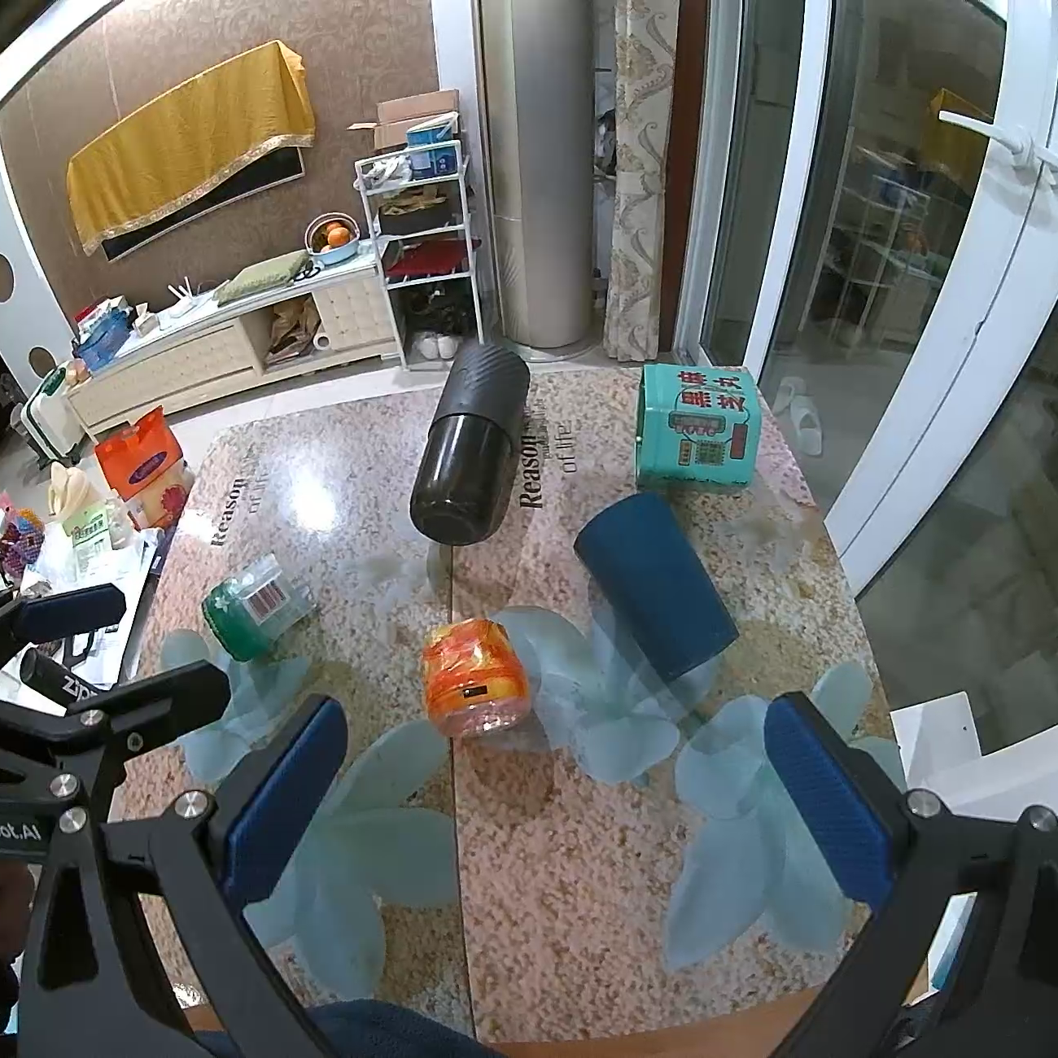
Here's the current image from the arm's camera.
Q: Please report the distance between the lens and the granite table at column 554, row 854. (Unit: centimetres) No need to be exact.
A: Around 28 cm
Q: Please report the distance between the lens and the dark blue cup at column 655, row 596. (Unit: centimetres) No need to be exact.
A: Around 32 cm
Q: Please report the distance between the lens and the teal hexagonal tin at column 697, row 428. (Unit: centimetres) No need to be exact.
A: Around 36 cm
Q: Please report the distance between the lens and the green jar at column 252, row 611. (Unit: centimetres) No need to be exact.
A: Around 32 cm
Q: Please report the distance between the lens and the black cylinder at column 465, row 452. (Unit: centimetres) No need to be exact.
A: Around 37 cm
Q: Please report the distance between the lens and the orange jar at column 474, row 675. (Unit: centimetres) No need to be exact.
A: Around 28 cm
